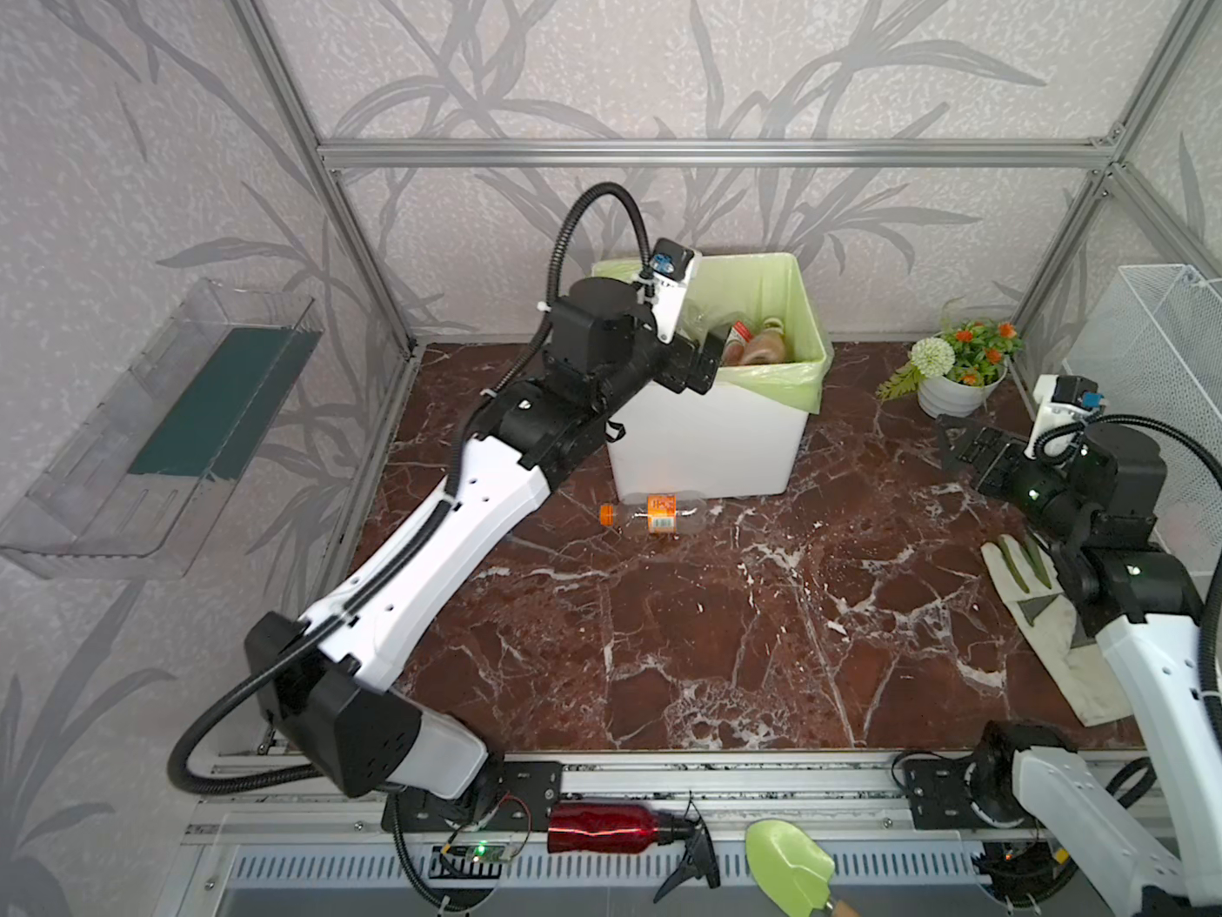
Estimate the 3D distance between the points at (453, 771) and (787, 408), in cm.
53.3
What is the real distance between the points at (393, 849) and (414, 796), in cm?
5.3
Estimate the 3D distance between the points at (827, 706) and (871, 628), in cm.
12.7
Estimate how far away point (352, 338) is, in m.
1.109
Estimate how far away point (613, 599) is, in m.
0.910
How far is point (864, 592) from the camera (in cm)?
92.2
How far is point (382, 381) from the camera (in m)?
1.220
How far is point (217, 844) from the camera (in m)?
0.724
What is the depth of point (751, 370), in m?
0.769
